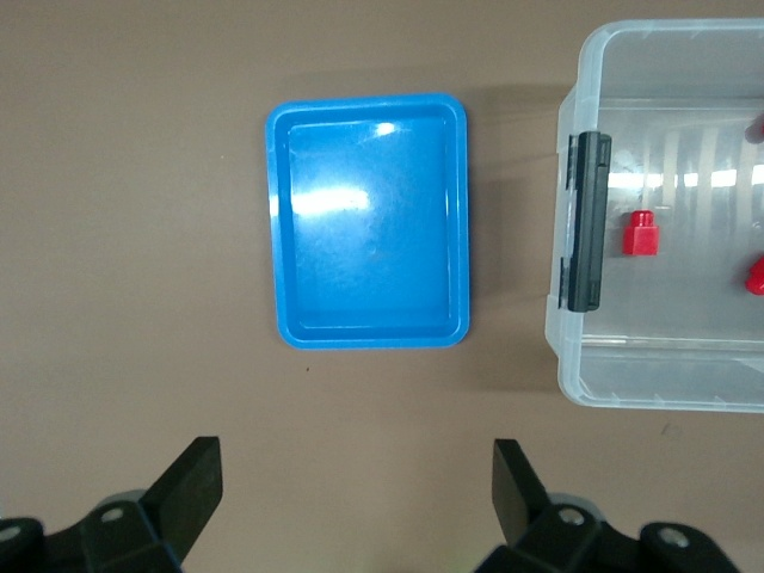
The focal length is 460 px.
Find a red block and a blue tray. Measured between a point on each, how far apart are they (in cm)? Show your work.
Red block: pixel (640, 235), depth ≈ 58.1 cm
Blue tray: pixel (367, 172), depth ≈ 62.9 cm
Difference in the image plane ≈ 35.9 cm
Depth difference = 62.9 - 58.1 = 4.8 cm
Total distance = √(difference in the image plane² + depth difference²) = √(35.9² + 4.8²) = 36.2 cm
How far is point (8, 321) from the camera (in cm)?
69.3
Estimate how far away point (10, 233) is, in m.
0.675
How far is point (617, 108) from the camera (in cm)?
59.1
